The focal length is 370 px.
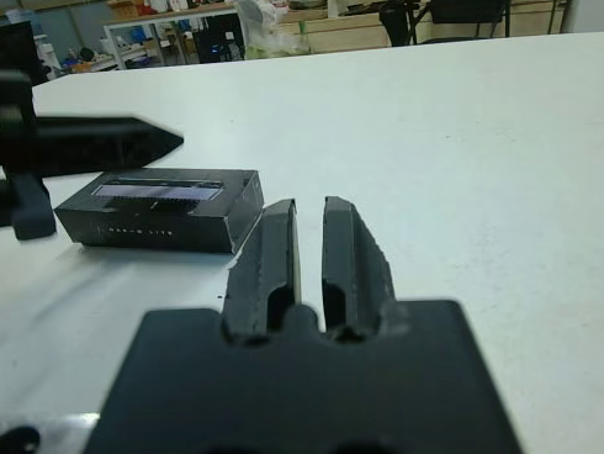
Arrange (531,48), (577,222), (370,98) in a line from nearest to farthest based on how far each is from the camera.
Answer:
(577,222)
(370,98)
(531,48)

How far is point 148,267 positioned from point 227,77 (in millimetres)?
511

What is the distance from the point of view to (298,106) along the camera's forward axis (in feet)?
1.428

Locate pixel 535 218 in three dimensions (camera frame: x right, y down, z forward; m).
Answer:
(0.130, -0.004, 0.201)

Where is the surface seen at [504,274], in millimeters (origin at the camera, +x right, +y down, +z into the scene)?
(95, 22, 170)

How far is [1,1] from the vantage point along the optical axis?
144.97 inches

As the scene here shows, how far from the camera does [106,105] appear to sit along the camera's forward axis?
1.889 feet

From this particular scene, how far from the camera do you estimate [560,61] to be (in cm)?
44.4

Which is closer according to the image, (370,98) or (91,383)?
(91,383)

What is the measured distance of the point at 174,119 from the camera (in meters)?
0.465

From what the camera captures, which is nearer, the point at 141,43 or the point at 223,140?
the point at 223,140

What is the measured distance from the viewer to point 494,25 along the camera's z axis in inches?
82.55

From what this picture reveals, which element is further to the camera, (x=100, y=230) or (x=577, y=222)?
(x=100, y=230)

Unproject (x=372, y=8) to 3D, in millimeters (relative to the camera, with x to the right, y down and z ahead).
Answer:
(499, -1539, 2542)

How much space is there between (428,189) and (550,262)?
8.9cm

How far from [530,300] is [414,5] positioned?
2.430 m

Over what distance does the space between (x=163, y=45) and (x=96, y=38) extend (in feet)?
3.918

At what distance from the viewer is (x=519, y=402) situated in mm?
122

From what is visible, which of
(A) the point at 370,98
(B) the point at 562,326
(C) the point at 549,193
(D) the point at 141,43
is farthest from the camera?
(D) the point at 141,43

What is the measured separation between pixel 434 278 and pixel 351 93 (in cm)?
33.7

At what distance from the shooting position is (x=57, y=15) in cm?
411.0

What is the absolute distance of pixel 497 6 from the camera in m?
2.015

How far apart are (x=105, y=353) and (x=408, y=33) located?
248.4cm
